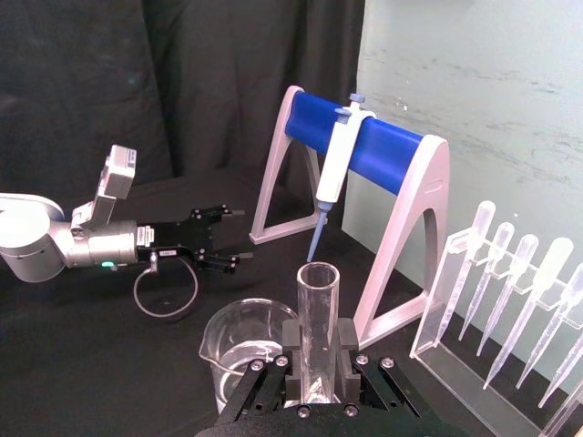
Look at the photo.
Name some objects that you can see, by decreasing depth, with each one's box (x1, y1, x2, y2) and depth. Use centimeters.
plastic transfer pipette: [307, 94, 374, 262]; 43.4 cm
clear acrylic rack: [410, 229, 583, 437]; 40.4 cm
clear glass beaker: [199, 299, 298, 412]; 39.9 cm
plastic transfer pipette: [434, 200, 496, 347]; 34.3 cm
plastic transfer pipette: [458, 222, 515, 340]; 33.3 cm
plastic transfer pipette: [476, 234, 538, 356]; 31.5 cm
plastic transfer pipette: [484, 238, 573, 390]; 29.1 cm

